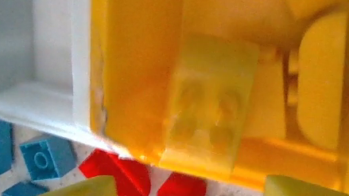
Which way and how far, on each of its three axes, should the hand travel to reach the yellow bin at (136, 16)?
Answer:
2.4 cm to the left, then 3.3 cm up, then 7.2 cm forward
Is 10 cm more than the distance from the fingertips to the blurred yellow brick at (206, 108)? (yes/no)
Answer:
yes
